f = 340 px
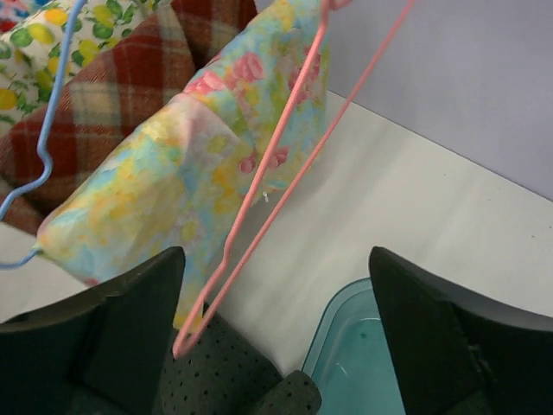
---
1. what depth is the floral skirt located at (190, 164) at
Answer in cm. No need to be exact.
31 cm
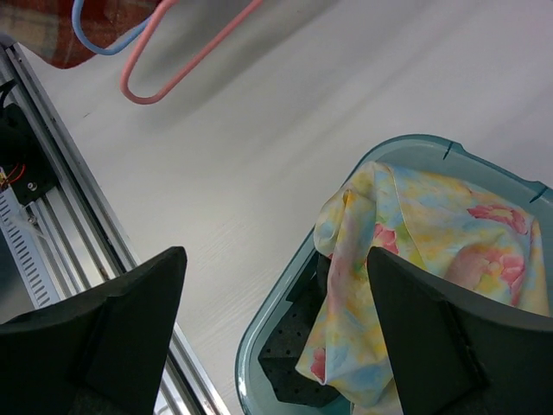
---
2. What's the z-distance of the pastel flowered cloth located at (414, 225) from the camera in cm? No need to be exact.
30 cm
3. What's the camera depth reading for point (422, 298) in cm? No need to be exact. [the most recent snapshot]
9 cm
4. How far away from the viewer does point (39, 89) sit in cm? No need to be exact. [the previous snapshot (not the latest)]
39 cm
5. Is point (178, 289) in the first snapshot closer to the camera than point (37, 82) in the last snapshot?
Yep
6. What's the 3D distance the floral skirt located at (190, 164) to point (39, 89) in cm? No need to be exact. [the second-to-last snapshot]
24 cm
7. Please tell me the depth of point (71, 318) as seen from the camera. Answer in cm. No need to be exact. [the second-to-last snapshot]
7 cm
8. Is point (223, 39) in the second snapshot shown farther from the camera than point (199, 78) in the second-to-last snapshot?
Yep
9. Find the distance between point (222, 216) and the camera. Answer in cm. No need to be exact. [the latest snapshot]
48 cm
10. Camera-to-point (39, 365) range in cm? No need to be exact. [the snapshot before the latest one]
6 cm
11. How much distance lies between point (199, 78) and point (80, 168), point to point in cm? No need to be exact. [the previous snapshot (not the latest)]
15 cm
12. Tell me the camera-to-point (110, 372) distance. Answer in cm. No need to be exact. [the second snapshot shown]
8 cm
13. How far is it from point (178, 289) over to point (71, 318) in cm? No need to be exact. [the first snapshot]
7 cm
